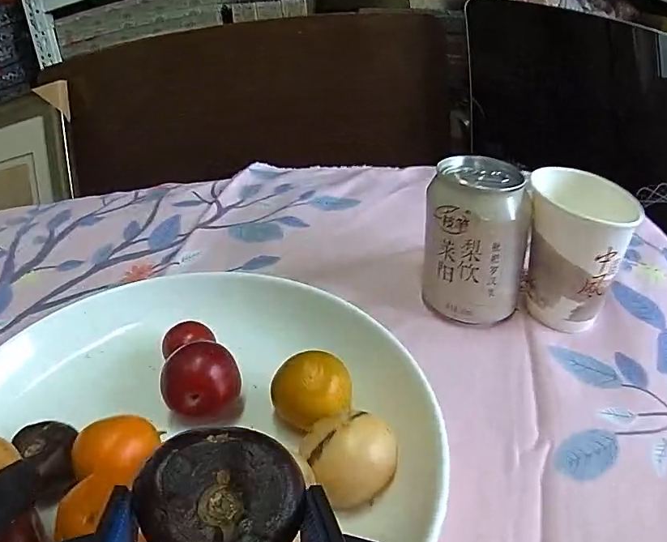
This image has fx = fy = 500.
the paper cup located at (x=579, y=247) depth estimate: 261 mm
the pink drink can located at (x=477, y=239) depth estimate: 277 mm
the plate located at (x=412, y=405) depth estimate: 213 mm
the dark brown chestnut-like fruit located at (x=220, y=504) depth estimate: 102 mm
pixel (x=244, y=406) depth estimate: 244 mm
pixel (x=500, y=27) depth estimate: 844 mm
